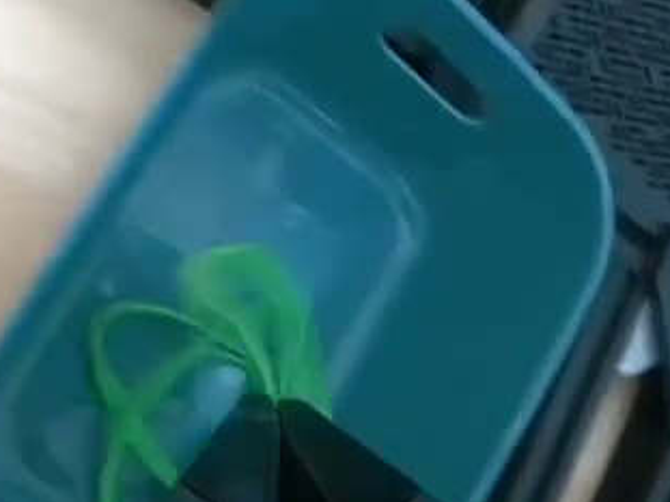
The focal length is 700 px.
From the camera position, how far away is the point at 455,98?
0.18m

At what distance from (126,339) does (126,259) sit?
20 mm

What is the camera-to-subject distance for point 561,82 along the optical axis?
62.3 cm

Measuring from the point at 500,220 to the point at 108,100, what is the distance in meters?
0.10

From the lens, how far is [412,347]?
0.19 m

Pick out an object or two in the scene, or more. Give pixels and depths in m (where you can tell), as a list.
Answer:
- green rubber band [194, 352]
- corner teal basket [535, 192]: 0.181 m

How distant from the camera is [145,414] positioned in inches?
6.82

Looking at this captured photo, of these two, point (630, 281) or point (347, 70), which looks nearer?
point (347, 70)

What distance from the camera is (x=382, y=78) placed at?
17.7cm

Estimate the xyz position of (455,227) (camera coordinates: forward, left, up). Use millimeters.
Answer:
(201, -32, 6)

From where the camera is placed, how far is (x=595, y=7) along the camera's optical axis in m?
0.64

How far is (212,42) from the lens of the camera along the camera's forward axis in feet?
0.49

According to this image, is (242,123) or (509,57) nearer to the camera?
(509,57)

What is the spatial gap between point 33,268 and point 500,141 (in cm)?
11.8

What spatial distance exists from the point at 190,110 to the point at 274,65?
0.080 ft

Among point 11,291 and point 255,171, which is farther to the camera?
point 255,171

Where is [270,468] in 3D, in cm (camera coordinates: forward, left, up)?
(7.8, 0.7, -2.5)

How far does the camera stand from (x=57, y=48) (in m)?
0.17
